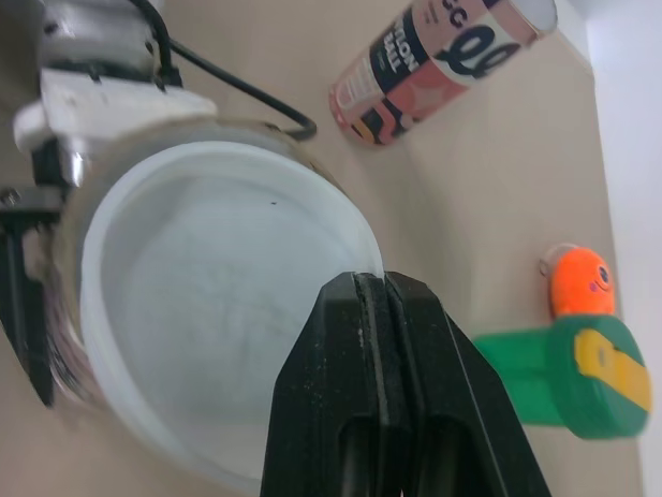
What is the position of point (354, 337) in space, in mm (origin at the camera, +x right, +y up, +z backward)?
(4, -14, -66)

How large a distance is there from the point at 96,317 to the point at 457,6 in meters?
0.24

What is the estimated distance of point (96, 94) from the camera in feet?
0.49

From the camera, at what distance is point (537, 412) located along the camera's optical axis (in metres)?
0.28

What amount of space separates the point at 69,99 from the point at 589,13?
866mm

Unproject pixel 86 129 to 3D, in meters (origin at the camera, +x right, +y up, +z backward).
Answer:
(-0.084, 0.041, -0.145)

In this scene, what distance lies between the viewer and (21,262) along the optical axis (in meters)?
0.16

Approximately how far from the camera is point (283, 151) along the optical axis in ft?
0.40

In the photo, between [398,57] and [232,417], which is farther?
[398,57]

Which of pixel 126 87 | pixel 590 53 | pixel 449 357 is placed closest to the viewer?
pixel 449 357

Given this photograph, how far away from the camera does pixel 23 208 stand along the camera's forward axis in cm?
15.5

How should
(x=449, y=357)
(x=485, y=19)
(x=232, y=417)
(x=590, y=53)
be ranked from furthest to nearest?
(x=590, y=53), (x=485, y=19), (x=232, y=417), (x=449, y=357)

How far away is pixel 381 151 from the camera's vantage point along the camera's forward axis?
13.64 inches

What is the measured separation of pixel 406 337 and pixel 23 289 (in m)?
0.16

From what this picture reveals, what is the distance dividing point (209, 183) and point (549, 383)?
25.1 cm

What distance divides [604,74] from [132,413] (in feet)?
2.66

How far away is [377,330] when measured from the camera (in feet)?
0.23

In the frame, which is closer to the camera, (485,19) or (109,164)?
(109,164)

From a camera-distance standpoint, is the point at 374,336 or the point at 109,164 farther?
the point at 109,164

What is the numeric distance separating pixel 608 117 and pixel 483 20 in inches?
21.06

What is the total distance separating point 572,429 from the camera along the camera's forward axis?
10.19 inches

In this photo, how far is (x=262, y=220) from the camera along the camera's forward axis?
110 mm

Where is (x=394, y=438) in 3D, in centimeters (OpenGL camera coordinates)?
(0.9, -2.6, -5.7)
